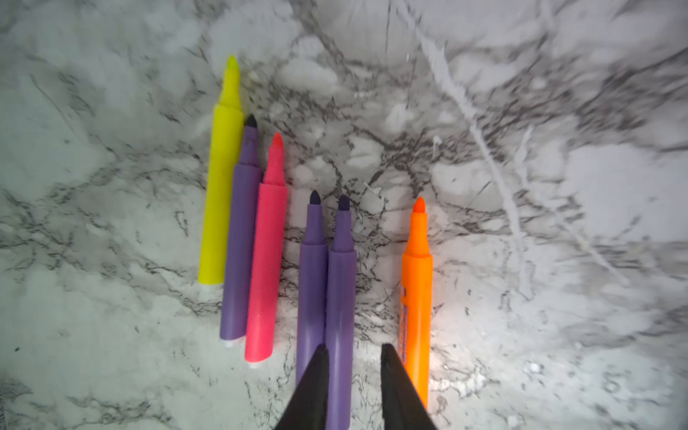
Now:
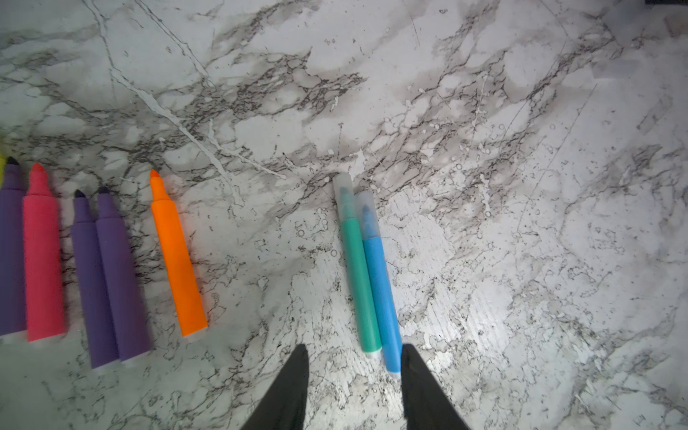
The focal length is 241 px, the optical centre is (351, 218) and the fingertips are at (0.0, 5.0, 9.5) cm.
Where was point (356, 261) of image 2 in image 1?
out of view
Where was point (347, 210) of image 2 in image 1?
out of view
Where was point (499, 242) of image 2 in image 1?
out of view
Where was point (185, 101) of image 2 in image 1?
[496, 79]
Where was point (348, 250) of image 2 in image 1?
out of view
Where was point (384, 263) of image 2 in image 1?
out of view
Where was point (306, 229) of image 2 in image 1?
[625, 385]
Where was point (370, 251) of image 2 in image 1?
out of view
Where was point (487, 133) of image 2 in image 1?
out of view
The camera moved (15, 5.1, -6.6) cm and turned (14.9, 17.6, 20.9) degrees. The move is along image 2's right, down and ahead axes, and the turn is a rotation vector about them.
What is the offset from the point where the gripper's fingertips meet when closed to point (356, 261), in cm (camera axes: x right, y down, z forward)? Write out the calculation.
Match in image 1: out of view, so can't triangulate
Depth ≈ 18.5 cm
Right of the camera ≈ 0.3 cm
Down from the camera ≈ 3.1 cm
Offset = (right, down, depth) − fingertips = (0.3, 3.1, 18.5) − (0.0, 5.0, 9.5) = (0.3, -1.9, 9.0) cm
If I closed now, would that point be between the fingertips? no
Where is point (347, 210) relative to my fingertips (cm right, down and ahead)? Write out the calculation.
Match in image 1: out of view, so can't triangulate
Depth ≈ 18.9 cm
Right of the camera = (x − centre x) × depth / focal length = (347 − 351) × 18.9 / 241 = -0.3 cm
Down from the camera = (y − centre y) × depth / focal length = (210 − 218) × 18.9 / 241 = -0.6 cm
Offset = (right, down, depth) − fingertips = (-0.3, -0.6, 18.9) − (0.0, 5.0, 9.5) = (-0.3, -5.6, 9.4) cm
If I closed now, would that point be between the fingertips? no
